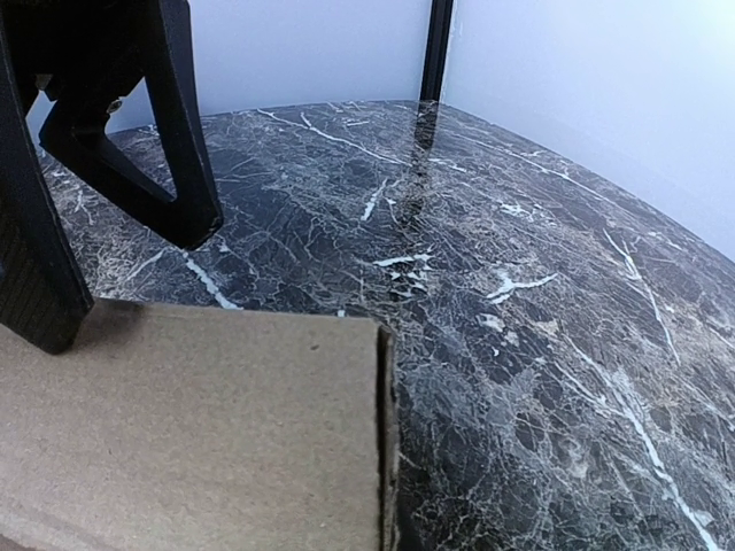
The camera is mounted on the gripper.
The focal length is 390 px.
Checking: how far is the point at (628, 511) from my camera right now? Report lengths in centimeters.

11.6 cm.

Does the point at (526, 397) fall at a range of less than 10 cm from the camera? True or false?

False.

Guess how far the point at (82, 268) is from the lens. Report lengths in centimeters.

21.2 cm.

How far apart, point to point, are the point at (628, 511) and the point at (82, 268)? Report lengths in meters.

0.323 m.

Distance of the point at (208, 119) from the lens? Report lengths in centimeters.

48.6 cm.

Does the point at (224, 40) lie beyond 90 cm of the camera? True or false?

False.

